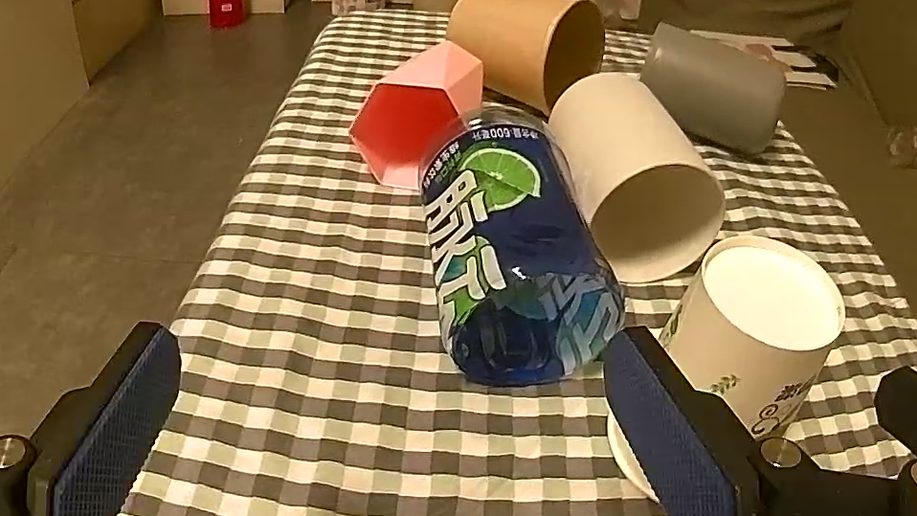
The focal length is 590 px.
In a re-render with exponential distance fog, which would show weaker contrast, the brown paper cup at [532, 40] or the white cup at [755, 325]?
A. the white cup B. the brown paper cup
B
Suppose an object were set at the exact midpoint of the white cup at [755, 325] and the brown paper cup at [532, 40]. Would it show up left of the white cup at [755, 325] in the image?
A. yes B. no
A
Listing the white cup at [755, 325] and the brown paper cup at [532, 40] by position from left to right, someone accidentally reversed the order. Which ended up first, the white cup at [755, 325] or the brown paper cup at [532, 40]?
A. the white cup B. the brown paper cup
A
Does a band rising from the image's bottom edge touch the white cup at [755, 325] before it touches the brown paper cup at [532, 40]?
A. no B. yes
B
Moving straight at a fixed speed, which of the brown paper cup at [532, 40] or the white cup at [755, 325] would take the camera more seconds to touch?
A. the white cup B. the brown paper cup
B
